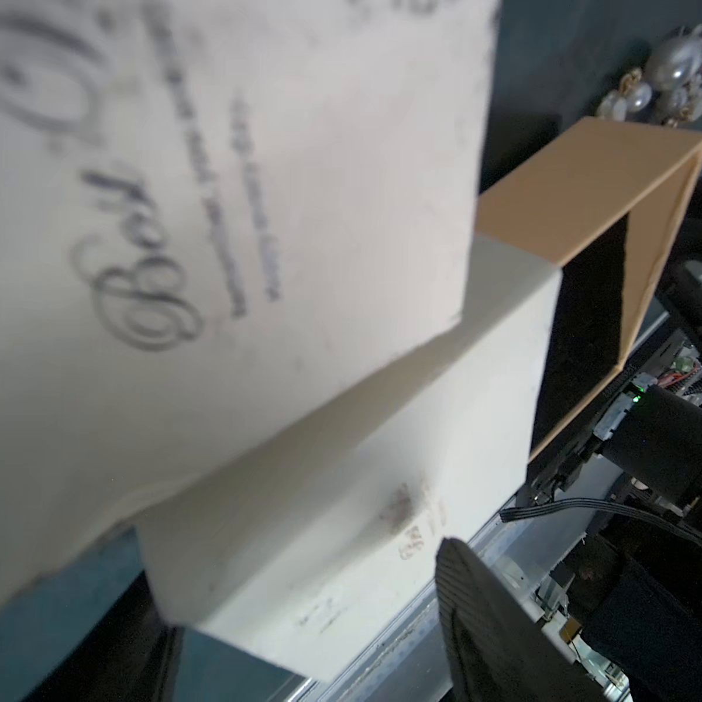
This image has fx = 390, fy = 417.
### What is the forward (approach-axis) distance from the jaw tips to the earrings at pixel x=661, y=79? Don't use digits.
Three inches.

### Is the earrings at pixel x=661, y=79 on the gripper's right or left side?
Right.

